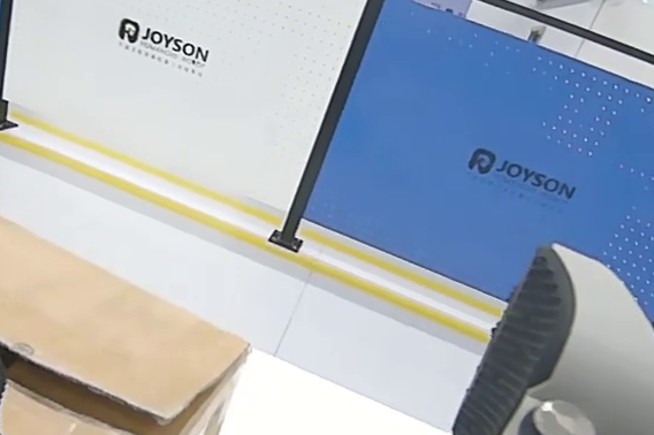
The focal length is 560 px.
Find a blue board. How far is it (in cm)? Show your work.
Position in the image: (477, 149)
Edges: (494, 295), (583, 64)
Apparent size = sqrt((583 - 494)**2 + (295 - 64)**2) = 248 px
Real size ~ 92.9 cm
Distance from the camera = focal length * real size / apparent size = 560 * 92.9 / 248 = 209.8 cm
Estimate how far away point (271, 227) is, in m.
2.38
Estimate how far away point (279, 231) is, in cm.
235.7
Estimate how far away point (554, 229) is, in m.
2.10
